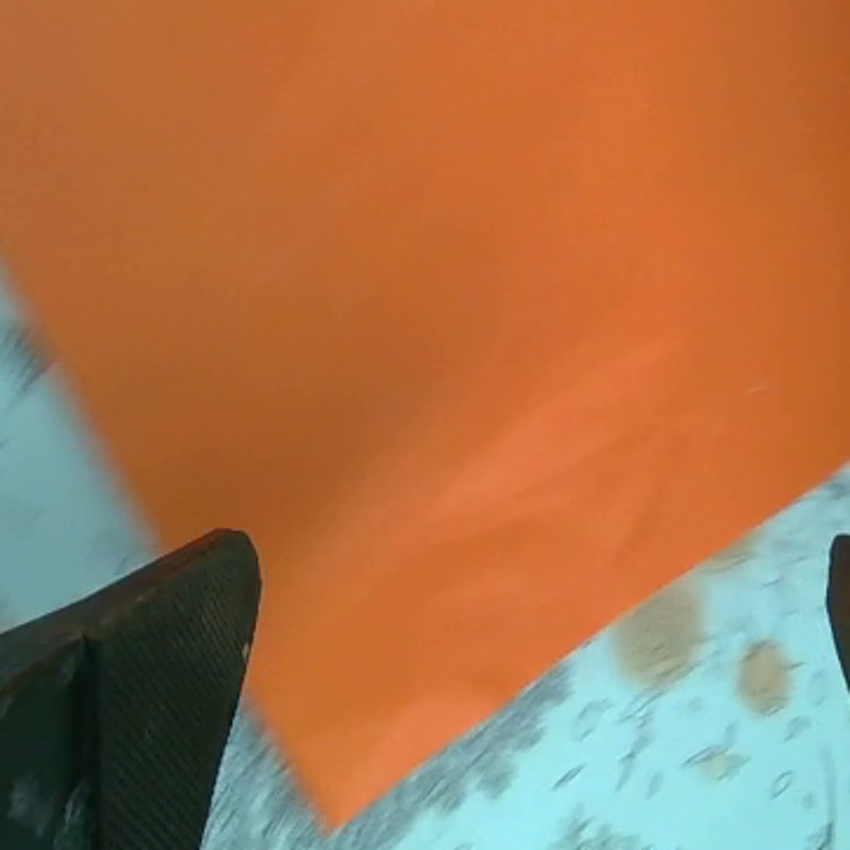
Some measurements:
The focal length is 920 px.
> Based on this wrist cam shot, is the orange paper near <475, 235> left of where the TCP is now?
Yes
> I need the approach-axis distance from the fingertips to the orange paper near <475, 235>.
4.9 inches
